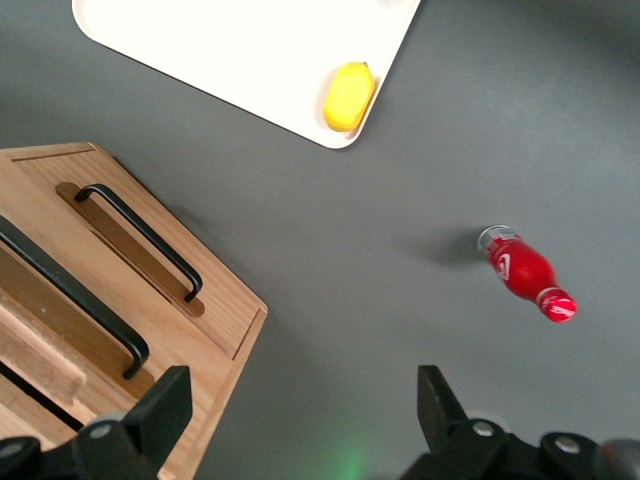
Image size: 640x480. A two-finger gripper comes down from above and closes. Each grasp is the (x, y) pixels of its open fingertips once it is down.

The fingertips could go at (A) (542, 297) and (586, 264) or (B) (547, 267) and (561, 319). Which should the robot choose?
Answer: B

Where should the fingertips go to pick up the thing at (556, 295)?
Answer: [[526, 311], [569, 279]]

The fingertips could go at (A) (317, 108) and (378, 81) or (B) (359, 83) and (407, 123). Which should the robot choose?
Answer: A

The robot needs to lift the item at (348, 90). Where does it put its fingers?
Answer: [[323, 85], [374, 108]]

